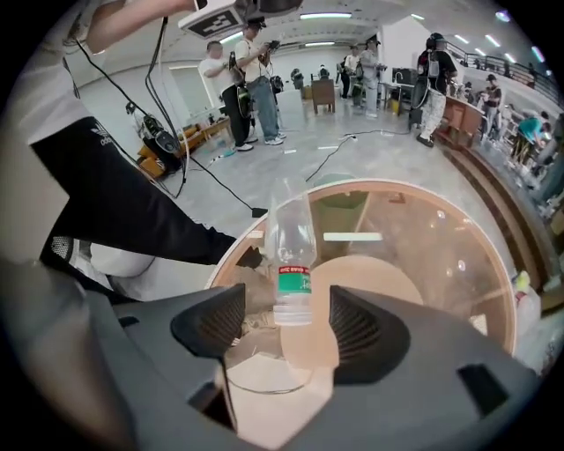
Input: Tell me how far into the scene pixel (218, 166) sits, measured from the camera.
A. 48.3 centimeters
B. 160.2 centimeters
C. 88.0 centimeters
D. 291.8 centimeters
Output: B
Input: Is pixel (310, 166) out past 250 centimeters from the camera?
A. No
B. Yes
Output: A
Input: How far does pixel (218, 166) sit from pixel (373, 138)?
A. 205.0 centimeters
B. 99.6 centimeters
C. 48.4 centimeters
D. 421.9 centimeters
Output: A
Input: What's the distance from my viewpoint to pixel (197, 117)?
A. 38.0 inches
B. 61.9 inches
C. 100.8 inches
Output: C
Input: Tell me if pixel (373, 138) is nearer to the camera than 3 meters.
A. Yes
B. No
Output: A
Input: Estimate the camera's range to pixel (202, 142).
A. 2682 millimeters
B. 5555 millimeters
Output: A
